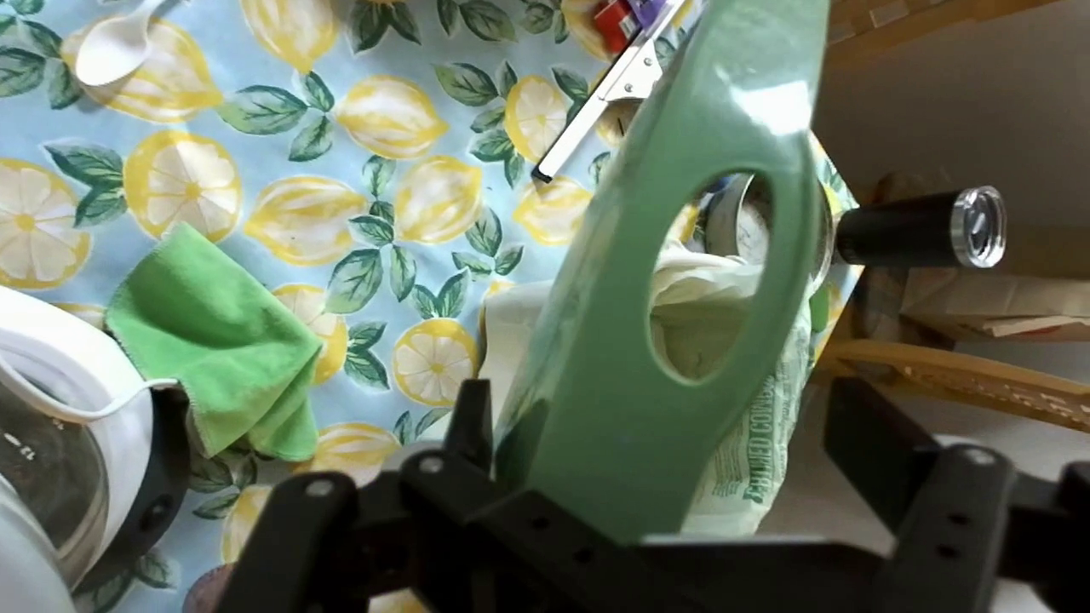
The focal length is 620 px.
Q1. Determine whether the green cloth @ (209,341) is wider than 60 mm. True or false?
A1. True

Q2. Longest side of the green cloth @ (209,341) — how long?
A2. ~169 mm

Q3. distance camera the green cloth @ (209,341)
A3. ~418 mm

